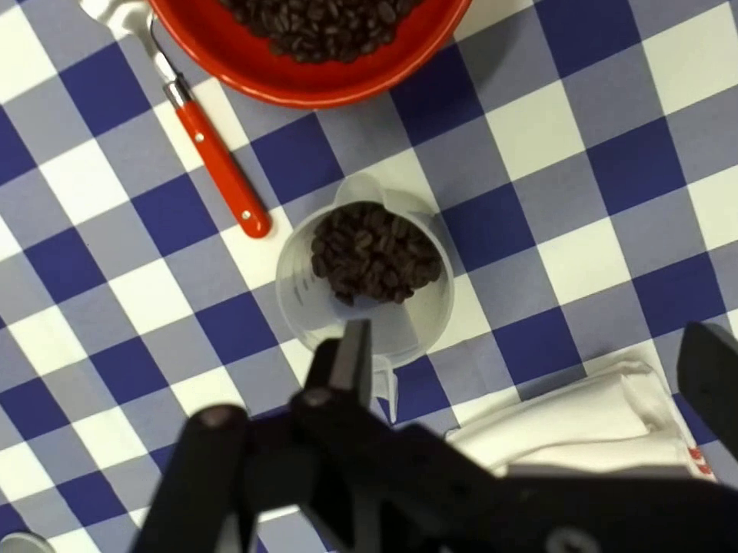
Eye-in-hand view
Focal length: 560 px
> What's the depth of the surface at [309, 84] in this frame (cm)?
29.0 cm
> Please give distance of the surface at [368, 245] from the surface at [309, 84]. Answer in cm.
8.9 cm
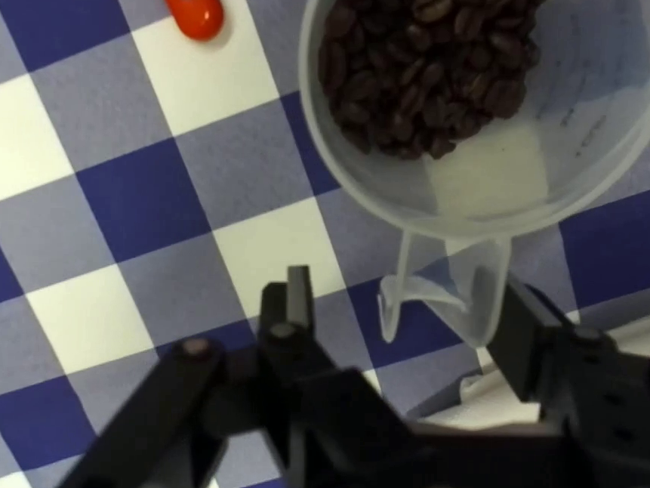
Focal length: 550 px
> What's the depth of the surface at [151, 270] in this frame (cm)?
23.3 cm
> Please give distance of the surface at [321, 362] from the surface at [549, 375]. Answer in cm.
4.7 cm
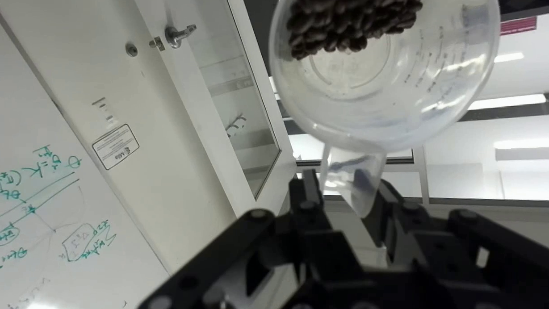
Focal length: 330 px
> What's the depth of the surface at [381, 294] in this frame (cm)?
8.6 cm
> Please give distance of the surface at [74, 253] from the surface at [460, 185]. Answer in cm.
240.9 cm
